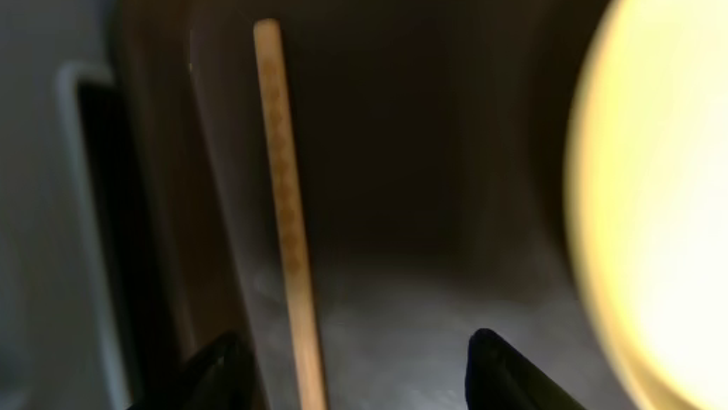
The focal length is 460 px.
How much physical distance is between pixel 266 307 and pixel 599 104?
10.7cm

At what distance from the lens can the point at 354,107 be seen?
129mm

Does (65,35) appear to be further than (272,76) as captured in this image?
No

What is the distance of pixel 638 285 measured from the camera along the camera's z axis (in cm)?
12.1

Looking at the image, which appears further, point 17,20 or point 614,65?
point 614,65

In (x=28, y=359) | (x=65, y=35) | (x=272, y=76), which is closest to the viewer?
(x=28, y=359)

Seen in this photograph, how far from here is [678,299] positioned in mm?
122

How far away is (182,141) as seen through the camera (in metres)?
0.13

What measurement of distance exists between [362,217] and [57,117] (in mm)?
79

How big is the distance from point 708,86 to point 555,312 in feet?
0.23

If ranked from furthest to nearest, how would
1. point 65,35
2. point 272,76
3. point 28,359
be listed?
1. point 272,76
2. point 65,35
3. point 28,359

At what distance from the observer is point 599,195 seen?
0.12 metres

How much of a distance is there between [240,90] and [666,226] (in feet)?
0.40

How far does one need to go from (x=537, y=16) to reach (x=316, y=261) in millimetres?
91

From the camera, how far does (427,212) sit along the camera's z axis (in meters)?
0.13

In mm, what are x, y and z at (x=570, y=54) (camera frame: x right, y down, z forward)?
(56, -40, 123)

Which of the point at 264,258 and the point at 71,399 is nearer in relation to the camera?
the point at 71,399

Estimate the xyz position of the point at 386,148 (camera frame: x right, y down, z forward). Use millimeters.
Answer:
(6, -16, 129)

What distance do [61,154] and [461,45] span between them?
10.4 centimetres

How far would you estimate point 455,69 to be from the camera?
0.13 m

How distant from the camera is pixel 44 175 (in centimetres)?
9.6

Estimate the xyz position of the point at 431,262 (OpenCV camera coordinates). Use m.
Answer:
(0.019, 0.016, 0.130)

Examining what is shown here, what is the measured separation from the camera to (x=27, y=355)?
87 millimetres
